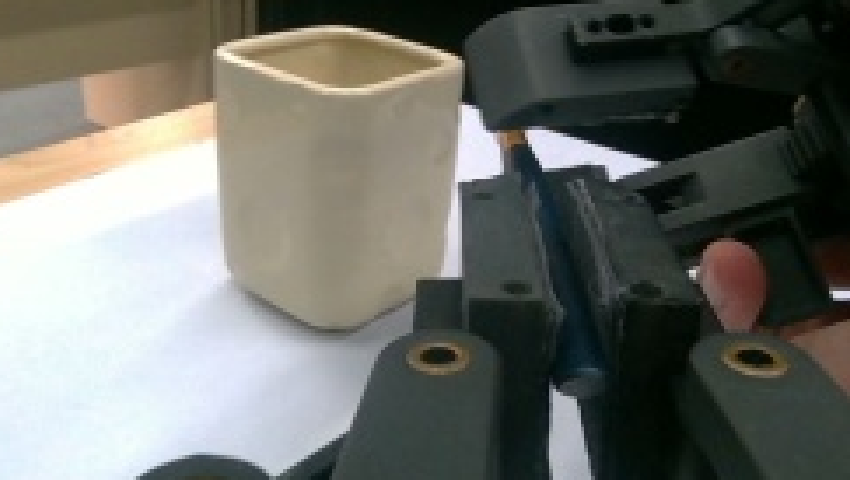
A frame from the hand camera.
> The cream square cup at (334, 173), length end to end?
5.4 inches
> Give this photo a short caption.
Gripper holding a pencil-like stick
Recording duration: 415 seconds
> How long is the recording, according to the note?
The recording is 415 seconds long.
> In this picture, how far from the camera is the cream square cup at (334, 173)?
11.1 inches
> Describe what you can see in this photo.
A dark gripper holds a thin dark blue stick, possibly a pencil, between its jaws. Beside it, a cream square cup stands on a white surface with a wooden edge behind it. Part of a person's hand shows at the right.
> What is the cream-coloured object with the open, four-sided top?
It looks like a ceramic cup or holder with rounded corners.
> What width must the gripper clear to close on the cream square cup at (334, 173)?
3.8 inches
